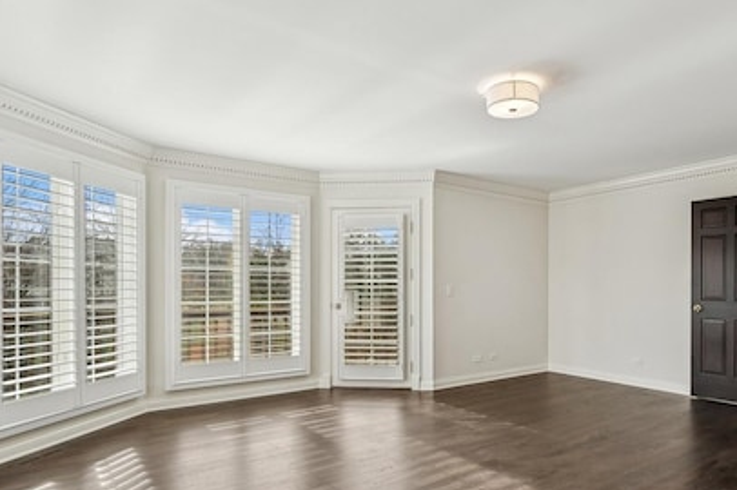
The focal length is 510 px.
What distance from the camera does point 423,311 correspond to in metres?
5.80

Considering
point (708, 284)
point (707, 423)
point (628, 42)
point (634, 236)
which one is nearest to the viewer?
point (628, 42)

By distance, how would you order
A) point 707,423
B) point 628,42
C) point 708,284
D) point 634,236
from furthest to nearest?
point 634,236, point 708,284, point 707,423, point 628,42

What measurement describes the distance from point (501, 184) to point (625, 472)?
161 inches

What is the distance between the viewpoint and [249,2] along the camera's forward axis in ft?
8.49

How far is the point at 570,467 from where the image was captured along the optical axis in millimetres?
3105

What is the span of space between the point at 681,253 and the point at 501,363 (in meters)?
2.53

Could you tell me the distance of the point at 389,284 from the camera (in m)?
5.84

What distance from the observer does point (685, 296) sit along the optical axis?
16.8 ft

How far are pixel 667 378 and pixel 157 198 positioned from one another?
5687mm

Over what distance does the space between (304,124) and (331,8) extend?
1.80m

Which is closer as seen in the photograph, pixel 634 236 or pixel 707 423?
pixel 707 423

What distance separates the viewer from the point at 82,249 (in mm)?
4464

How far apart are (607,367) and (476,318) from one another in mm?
1780

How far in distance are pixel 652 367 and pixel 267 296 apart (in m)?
4.44

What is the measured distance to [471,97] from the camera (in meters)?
3.53

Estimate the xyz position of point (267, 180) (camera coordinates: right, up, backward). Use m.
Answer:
(-1.03, 0.66, -5.82)

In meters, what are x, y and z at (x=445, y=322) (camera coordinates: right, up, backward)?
(0.94, -0.93, -5.90)

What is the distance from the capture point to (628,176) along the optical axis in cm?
567

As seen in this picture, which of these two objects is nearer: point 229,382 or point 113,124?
point 113,124

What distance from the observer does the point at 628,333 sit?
5.66 m

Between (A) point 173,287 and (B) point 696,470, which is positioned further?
(A) point 173,287

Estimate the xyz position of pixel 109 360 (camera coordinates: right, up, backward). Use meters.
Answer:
(-2.16, -1.01, -4.67)
